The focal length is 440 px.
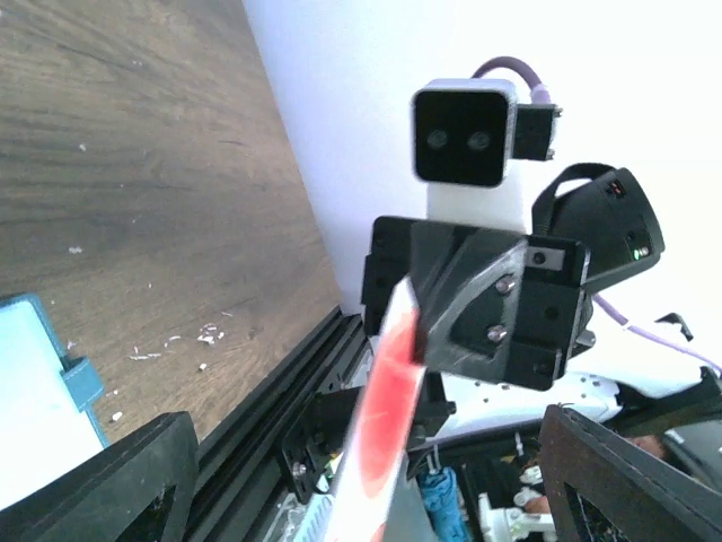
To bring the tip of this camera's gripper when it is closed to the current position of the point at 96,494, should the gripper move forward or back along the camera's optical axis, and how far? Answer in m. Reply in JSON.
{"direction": "back", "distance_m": 0.033}

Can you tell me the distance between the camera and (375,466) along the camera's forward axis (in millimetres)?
111

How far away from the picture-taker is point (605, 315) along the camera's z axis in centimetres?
37.4

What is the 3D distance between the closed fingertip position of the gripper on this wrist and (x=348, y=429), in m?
0.393

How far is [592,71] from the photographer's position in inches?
25.86

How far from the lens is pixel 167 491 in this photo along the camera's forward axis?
0.083 meters

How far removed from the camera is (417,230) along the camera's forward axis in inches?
7.54

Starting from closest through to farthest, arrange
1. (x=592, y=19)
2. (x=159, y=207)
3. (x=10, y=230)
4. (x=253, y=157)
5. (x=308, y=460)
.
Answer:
(x=10, y=230) → (x=159, y=207) → (x=308, y=460) → (x=253, y=157) → (x=592, y=19)

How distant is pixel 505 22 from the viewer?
0.666 m

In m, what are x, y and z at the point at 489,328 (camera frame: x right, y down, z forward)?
(0.051, 0.022, 0.183)

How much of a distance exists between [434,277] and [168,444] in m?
0.104

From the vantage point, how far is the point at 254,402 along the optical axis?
16.17 inches

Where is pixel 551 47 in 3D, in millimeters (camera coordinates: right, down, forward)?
(280, -343, 661)

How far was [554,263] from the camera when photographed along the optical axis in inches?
7.78

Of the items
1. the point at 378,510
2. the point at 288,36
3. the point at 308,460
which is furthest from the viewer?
the point at 288,36

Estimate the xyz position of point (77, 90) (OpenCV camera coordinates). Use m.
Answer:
(-0.204, -0.130, 0.308)

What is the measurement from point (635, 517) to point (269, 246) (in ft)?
1.641

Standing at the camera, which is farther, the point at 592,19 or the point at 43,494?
the point at 592,19

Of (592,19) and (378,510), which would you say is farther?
(592,19)

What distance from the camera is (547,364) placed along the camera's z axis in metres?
0.193

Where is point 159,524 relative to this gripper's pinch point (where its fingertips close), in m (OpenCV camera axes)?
(-0.039, 0.011, -0.015)

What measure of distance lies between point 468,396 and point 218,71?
476mm

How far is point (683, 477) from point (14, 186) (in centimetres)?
31.2

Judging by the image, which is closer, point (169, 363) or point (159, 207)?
point (169, 363)

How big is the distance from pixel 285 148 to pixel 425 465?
0.610m

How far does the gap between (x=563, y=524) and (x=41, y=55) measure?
1.236 feet

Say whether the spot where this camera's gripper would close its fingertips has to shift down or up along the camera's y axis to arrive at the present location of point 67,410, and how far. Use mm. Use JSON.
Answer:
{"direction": "down", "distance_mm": 32}
